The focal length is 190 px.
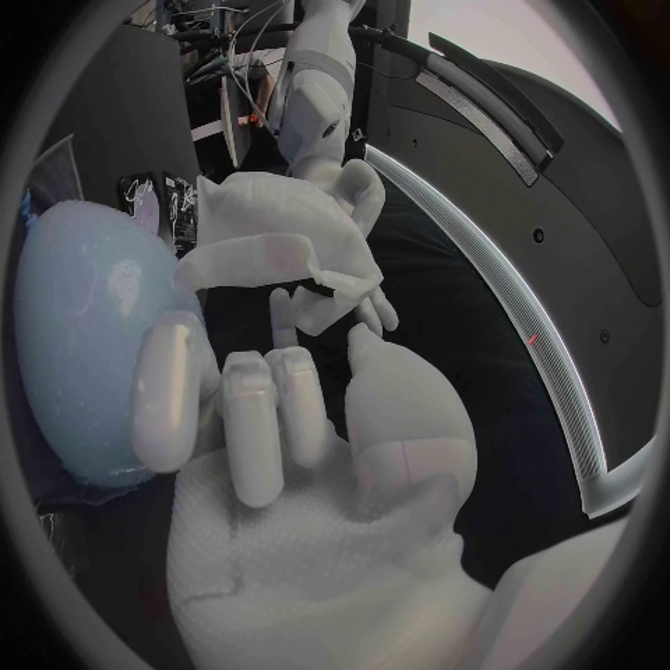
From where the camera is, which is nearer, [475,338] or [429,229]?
[475,338]

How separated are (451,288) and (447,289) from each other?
43 mm

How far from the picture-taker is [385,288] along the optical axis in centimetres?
97.4

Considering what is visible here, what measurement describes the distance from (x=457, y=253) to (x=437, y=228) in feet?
0.932

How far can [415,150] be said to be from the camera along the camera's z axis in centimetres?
141.5

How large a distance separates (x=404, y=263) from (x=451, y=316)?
0.392 m

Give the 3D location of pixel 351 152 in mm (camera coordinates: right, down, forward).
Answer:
(299, -2036, 2154)

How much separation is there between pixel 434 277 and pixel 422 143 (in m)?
1.223

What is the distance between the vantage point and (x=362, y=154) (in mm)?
2172

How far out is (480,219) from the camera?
1.036 meters

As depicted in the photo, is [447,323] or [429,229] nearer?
[447,323]

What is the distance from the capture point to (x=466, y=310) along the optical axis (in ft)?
3.102

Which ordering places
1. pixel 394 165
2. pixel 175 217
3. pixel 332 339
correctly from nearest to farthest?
pixel 175 217, pixel 332 339, pixel 394 165

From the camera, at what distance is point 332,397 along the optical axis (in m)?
0.626

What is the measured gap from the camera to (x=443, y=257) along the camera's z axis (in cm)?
117.0

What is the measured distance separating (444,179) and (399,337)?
1.336 meters

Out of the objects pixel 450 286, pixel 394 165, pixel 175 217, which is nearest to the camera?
pixel 175 217

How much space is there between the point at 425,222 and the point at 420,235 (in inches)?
8.78

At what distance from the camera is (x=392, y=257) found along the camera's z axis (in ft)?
3.648

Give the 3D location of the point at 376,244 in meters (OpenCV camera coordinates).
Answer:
(0.306, -0.472, 1.162)

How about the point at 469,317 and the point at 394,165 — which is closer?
the point at 469,317

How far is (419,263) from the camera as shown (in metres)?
1.108

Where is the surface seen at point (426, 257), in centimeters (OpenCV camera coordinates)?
(66.2, -42.2, 114.7)
